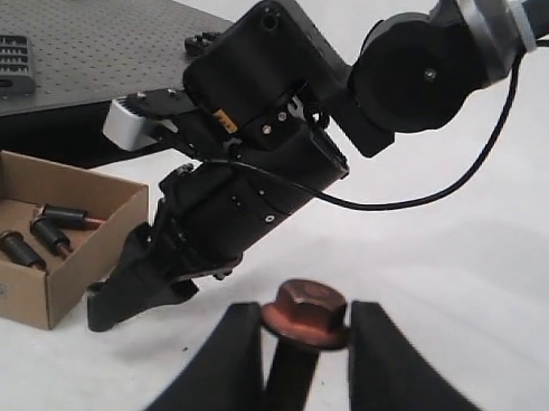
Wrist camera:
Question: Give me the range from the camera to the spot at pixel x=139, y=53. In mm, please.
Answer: 861 millimetres

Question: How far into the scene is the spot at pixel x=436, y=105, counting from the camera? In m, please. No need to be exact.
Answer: 0.29 metres

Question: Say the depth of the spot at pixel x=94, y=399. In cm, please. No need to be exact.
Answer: 36 centimetres

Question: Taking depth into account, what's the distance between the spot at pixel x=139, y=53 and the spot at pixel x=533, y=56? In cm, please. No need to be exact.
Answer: 58 centimetres

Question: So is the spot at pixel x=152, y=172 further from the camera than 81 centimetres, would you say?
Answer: nope

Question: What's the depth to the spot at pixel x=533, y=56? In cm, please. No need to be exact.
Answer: 75 centimetres

